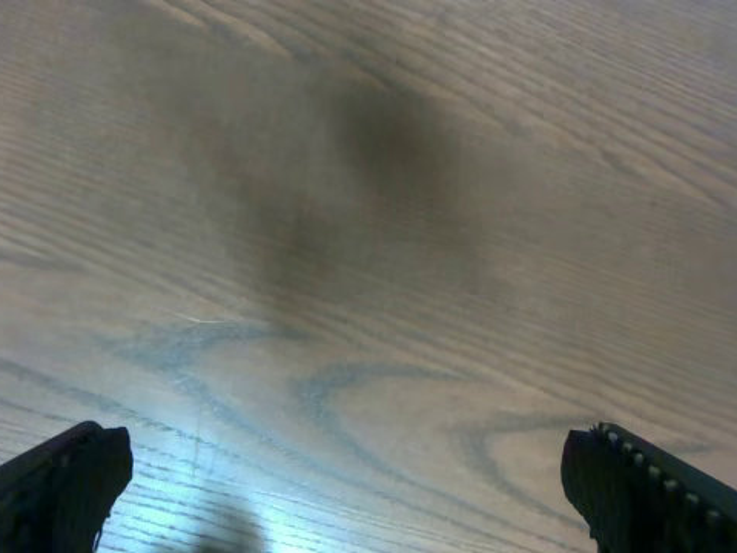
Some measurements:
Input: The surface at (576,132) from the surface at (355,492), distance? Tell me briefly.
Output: Around 30.1 cm, point to point.
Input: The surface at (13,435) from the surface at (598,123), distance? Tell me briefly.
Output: Around 44.6 cm, point to point.
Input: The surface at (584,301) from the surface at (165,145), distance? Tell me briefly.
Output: Around 30.6 cm, point to point.
